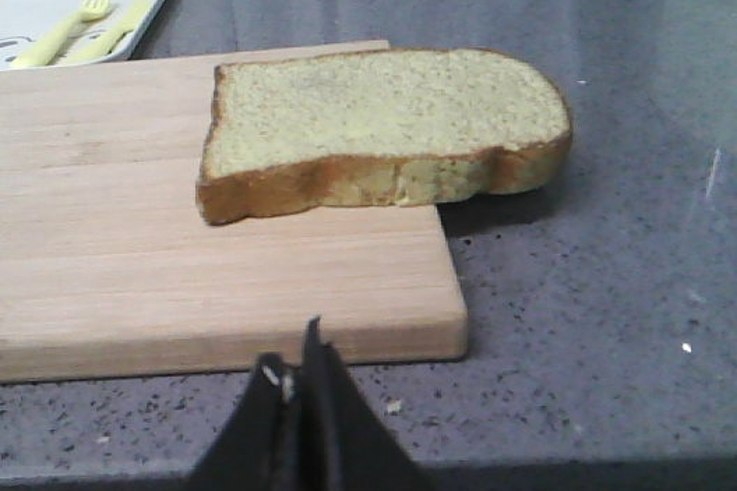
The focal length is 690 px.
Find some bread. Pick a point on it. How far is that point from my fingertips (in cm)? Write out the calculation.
Where the fingertips would meet: at (303, 404), depth ≈ 11.7 cm
Bread: at (376, 127), depth ≈ 26.5 cm
Forward = object depth − fingertip depth = 26.5 − 11.7 = 14.8 cm
Right of the fingertips ≈ 3.2 cm
Down from the fingertips ≈ -6.6 cm
Straight-line distance = √(forward² + right² + down²) = √(14.8² + 3.2² + (-6.6)²) = 16.5 cm
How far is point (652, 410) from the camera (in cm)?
17.9
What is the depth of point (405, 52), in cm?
33.0
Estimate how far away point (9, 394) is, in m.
0.204
